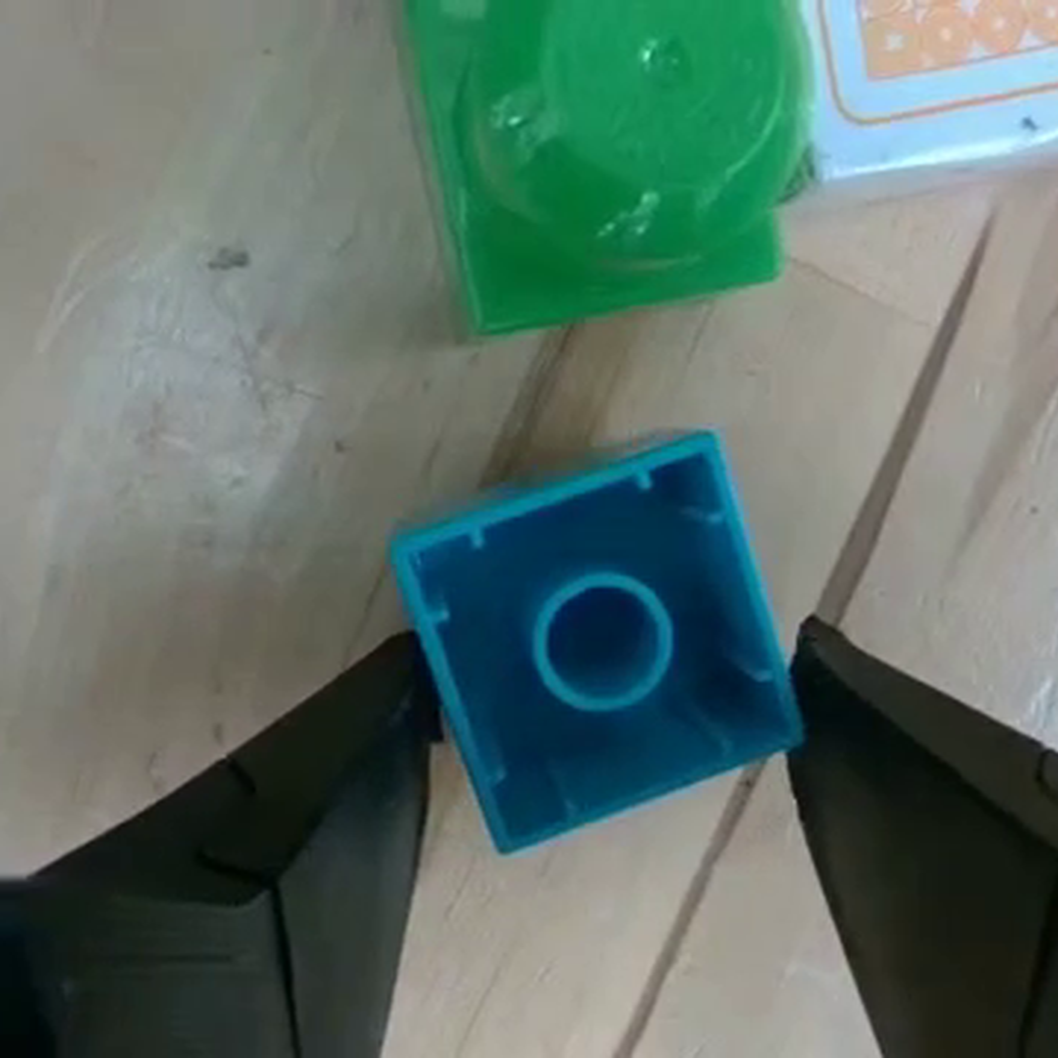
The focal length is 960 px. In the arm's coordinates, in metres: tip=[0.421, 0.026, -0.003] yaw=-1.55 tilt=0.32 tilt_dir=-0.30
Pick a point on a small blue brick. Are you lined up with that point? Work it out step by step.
Small blue brick: pixel (598, 639)
Where the gripper would land: (625, 680)
Gap right in the image: about -0.005 m
Gap up in the image: about 0.006 m
Image right, in the arm's axes = (cos(yaw), sin(yaw)) = (cos(-1.55), sin(-1.55)) = (0.021, -1.000)
Image up, in the arm's axes = (-sin(yaw), cos(yaw)) = (1.000, 0.021)
Move = gap right * image right + gap up * image up = -0.005 * (0.021, -1.000) + 0.006 * (1.000, 0.021) = (0.006, 0.005) m
New position = tip + move = (0.421, 0.026) + (0.006, 0.005) = (0.427, 0.031) m
Length of the move = sqrt(0.006^2 + 0.005^2) = 0.008 m
Lined up (within 0.02 m)? 0.008 < 0.02, so yes
